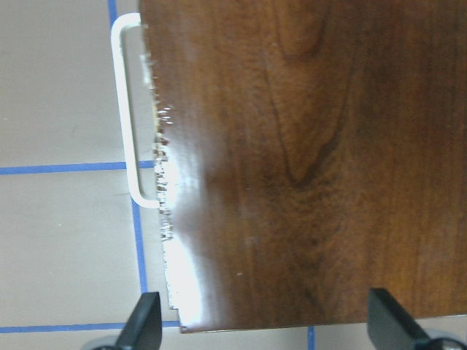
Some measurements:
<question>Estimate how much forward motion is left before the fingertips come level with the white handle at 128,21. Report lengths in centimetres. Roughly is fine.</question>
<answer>Around 14 centimetres forward.</answer>
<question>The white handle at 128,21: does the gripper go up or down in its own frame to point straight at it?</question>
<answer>Shift up.</answer>
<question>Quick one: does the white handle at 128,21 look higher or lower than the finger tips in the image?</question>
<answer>In the image, the white handle at 128,21 appears higher than the finger tips.</answer>
